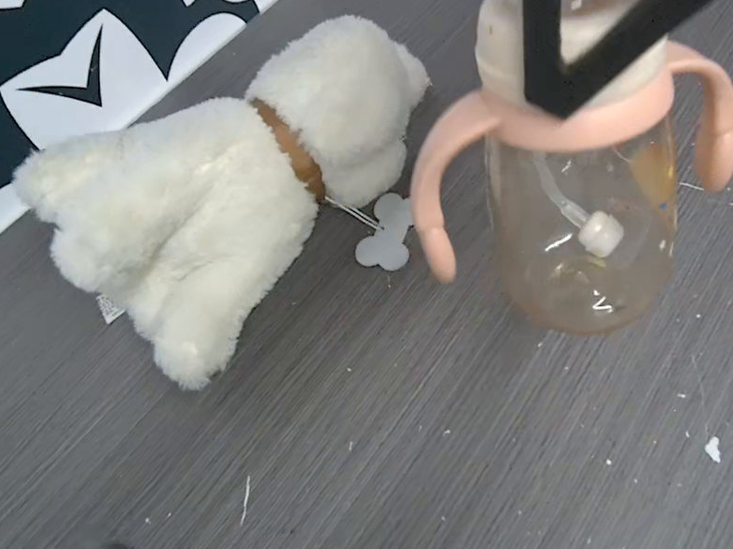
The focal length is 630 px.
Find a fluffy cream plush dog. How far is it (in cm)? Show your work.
Location: (179, 206)
Edges: (98, 292), (359, 17)
Span in the image = sqrt((359 - 98)^2 + (292 - 17)^2) = 379 px
Physical span: about 21.0 cm
Depth = focal length * physical span / span in the image = 630 * 21.0 / 379 = 34.9 cm
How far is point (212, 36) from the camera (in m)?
0.618
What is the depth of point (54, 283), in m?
0.457
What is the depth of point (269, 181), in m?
0.363
